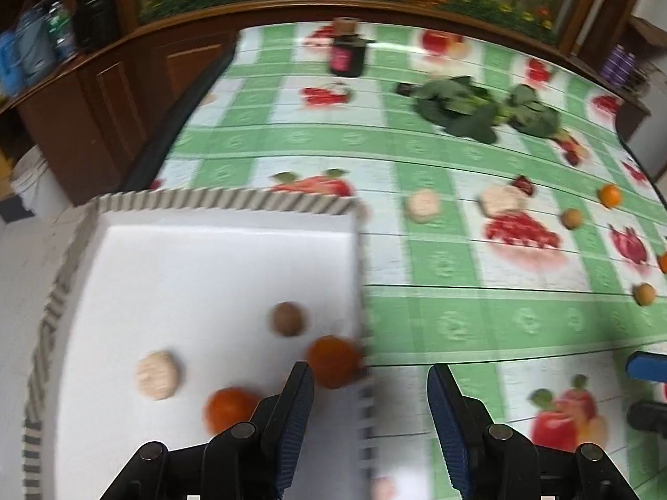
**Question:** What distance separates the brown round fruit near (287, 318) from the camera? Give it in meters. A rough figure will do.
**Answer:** 0.19

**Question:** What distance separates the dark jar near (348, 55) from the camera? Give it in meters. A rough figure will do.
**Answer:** 0.35

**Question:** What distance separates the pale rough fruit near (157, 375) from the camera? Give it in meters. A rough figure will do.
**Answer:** 0.15

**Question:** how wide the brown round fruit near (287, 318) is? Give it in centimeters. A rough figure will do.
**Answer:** 2

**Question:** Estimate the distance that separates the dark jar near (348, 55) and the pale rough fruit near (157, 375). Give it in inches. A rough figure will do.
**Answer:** 17

